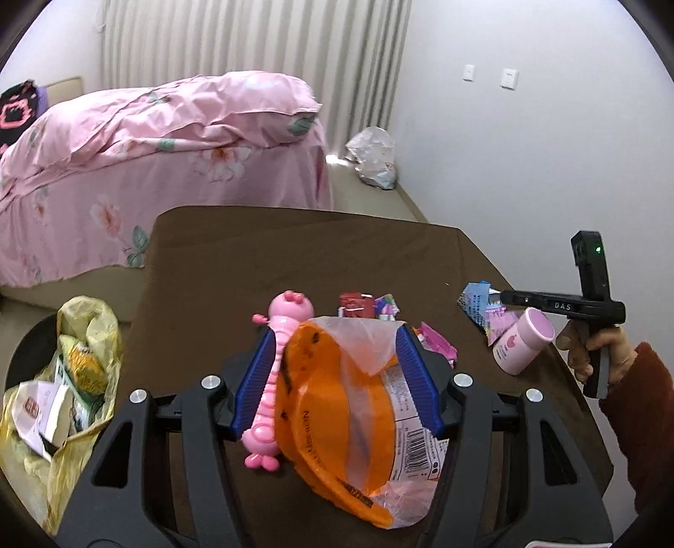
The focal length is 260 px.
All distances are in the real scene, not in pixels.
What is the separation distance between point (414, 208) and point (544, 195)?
96.2cm

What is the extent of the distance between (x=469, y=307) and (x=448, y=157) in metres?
1.16

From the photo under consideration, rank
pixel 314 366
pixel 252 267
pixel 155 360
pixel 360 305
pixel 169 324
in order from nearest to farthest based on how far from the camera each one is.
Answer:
1. pixel 314 366
2. pixel 155 360
3. pixel 169 324
4. pixel 360 305
5. pixel 252 267

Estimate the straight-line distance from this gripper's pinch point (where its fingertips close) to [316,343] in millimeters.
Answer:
13

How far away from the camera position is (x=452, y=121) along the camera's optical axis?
108.8cm

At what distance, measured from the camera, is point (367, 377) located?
148mm

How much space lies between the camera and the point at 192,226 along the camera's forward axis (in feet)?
1.02

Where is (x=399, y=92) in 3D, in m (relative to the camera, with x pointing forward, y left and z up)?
(1.686, -0.521, 1.412)

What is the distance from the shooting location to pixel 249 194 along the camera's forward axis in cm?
44.3

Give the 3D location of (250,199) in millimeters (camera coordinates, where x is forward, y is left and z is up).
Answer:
(448, 153, 128)

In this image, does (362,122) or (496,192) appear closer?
(496,192)

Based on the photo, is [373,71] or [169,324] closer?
[169,324]

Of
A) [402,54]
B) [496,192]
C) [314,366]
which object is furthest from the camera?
[402,54]

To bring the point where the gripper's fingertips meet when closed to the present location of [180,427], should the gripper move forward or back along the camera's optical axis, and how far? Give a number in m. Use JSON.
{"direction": "back", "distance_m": 0.070}

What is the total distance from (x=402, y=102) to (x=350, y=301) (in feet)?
6.52

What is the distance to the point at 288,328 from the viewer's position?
199mm

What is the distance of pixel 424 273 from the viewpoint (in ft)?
1.13

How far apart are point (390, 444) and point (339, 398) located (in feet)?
0.15

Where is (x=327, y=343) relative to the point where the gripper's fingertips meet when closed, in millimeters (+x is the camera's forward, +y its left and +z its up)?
(10, 3, -6)

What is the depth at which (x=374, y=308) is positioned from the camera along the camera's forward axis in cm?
24.7

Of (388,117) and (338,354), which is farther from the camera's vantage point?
(388,117)

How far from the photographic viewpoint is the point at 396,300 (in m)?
0.29

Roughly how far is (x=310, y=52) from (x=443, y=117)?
123.3cm

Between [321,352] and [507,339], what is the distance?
8.97 inches

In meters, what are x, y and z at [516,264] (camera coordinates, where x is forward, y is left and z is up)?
(0.769, -0.659, 0.016)

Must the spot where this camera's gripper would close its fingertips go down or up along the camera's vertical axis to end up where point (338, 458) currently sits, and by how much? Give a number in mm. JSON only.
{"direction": "down", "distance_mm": 68}

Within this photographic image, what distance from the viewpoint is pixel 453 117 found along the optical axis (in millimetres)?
1082
